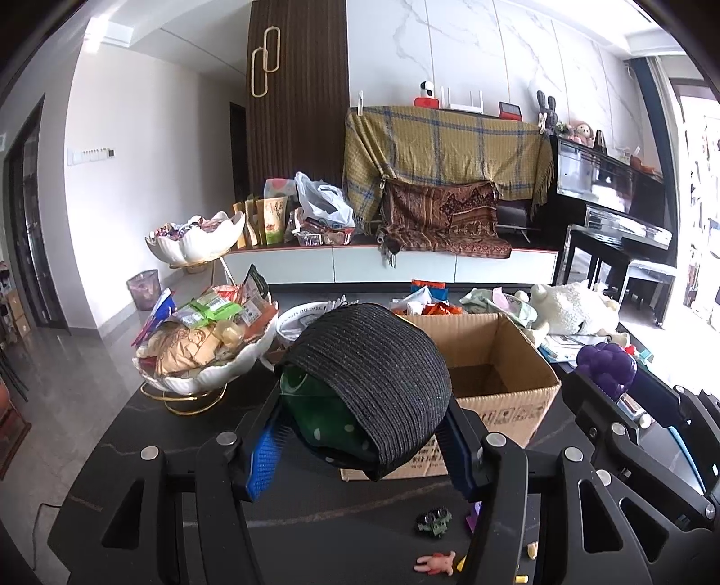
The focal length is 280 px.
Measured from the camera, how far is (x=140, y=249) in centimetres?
180.2

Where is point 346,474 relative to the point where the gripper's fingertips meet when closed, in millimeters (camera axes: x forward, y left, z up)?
(163, 17, -158)

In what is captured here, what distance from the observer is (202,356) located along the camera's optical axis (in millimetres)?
346

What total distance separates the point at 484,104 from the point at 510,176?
52.4 cm

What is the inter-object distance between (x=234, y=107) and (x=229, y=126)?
321 millimetres

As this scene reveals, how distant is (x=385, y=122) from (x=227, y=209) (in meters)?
2.82

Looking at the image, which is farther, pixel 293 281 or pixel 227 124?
pixel 227 124

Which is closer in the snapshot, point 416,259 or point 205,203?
point 416,259

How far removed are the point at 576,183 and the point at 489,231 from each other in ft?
2.43

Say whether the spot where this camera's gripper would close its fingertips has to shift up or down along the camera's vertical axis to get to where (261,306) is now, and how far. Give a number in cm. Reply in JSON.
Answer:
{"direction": "up", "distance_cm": 4.6}

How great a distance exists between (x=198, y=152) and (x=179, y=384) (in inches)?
130.26

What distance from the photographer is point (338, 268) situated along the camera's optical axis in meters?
1.46

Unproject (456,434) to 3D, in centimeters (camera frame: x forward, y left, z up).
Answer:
(7.7, -3.0, -3.8)

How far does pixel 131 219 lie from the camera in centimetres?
163.8

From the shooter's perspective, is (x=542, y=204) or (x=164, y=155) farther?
(x=164, y=155)

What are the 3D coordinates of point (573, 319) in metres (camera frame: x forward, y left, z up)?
(0.463, -0.449, -0.013)

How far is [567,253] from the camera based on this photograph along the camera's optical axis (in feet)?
4.57

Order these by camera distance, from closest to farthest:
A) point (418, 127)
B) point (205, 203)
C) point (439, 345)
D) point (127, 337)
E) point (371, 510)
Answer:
point (371, 510) → point (439, 345) → point (418, 127) → point (127, 337) → point (205, 203)

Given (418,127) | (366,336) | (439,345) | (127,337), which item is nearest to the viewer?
(366,336)

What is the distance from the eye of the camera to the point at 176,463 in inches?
2.37

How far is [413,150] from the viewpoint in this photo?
4.396 feet

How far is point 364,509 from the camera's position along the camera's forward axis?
267mm

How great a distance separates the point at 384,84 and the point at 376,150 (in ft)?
1.71

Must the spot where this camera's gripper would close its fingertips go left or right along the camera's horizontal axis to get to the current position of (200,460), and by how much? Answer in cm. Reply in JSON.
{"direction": "left", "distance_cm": 4.4}

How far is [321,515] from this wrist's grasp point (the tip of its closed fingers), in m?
0.24

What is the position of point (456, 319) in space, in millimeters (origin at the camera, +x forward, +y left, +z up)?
(351, -126, -9)

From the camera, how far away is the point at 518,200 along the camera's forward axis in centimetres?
143.8
